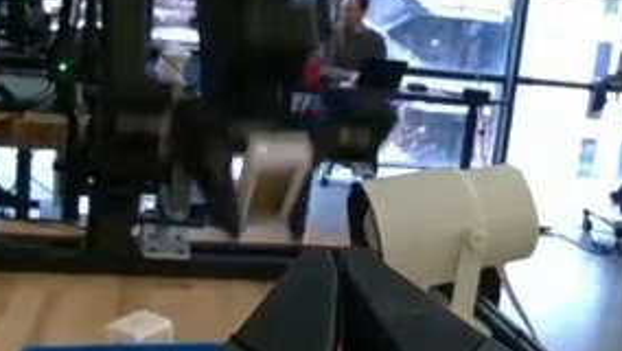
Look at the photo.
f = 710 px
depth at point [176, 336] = 62.1 centimetres.
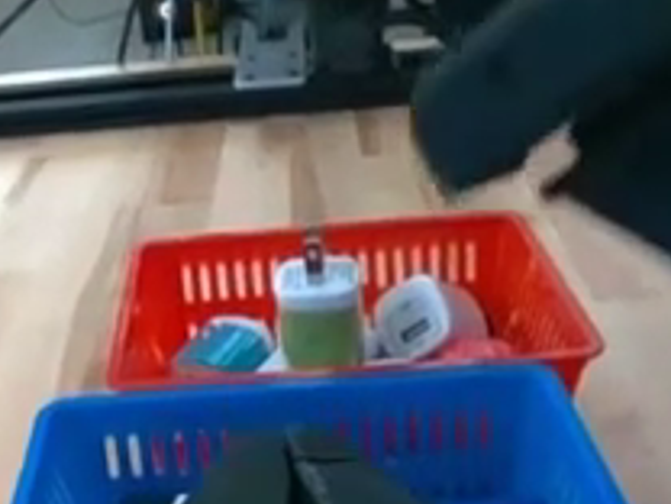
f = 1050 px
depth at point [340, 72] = 74.5 centimetres.
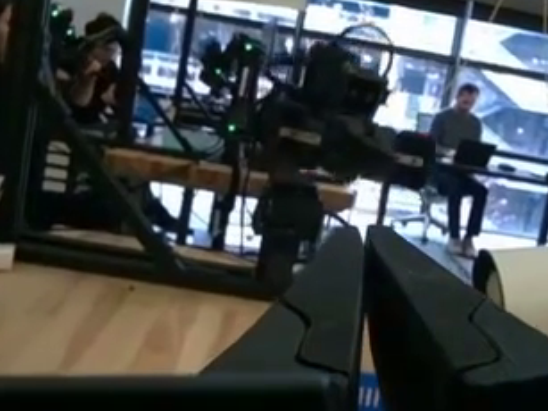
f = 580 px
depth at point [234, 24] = 434.7 centimetres.
